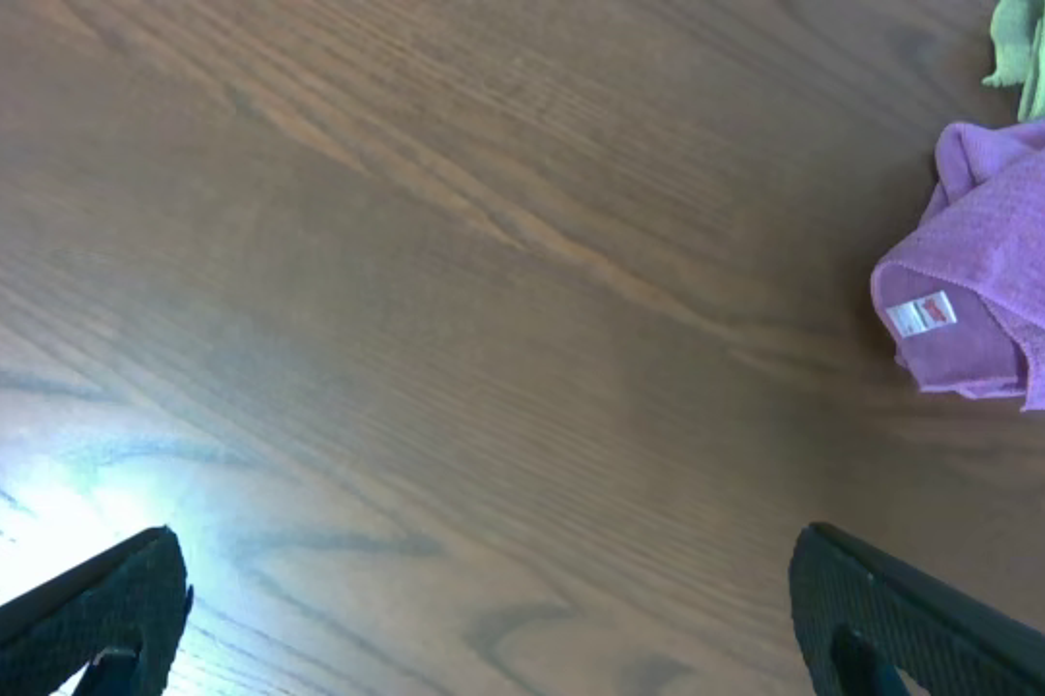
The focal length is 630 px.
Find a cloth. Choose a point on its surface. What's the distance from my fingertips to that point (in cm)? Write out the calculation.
Where the fingertips would meet: at (476, 576), depth: about 9.5 cm
Cloth: at (1001, 250), depth: about 35.3 cm
Forward = object depth - fingertip depth = 35.3 - 9.5 = 25.8 cm
Right of the fingertips: about 29.8 cm
Down from the fingertips: about -8.9 cm
Distance = sqrt(forward^2 + right^2 + down^2) = sqrt(25.8^2 + 29.8^2 + (-8.9)^2) = 40.4 cm
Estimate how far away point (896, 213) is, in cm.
41.9
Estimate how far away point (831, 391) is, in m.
0.39
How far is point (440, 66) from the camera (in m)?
0.40
